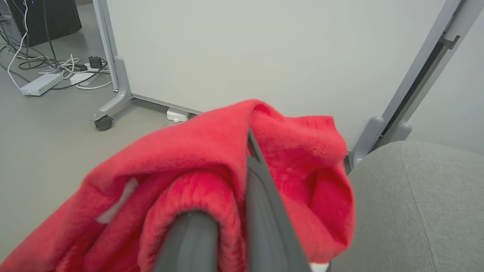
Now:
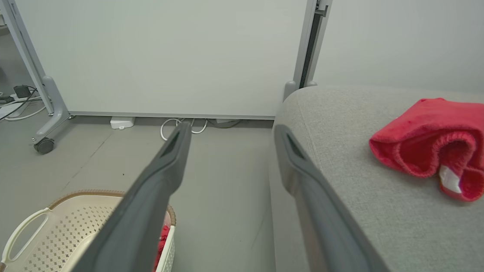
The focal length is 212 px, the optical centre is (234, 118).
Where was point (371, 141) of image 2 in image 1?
out of view
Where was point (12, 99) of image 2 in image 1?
[85, 68]
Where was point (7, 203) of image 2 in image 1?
[59, 174]
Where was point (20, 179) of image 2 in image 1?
[76, 152]
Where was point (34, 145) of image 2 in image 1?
[95, 121]
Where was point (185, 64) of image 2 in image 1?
[256, 72]
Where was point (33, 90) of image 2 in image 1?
[105, 63]
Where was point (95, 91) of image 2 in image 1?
[159, 80]
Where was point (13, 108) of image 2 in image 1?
[84, 76]
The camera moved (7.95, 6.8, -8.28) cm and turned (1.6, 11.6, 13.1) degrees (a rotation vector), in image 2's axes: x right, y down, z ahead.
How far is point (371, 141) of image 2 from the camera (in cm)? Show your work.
Match in image 1: out of view, so can't triangulate
Depth by eye: about 27.5 cm
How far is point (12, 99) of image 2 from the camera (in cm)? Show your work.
Match in image 1: (85, 68)
Lens distortion: too large to triangulate
Depth by eye: about 108.9 cm
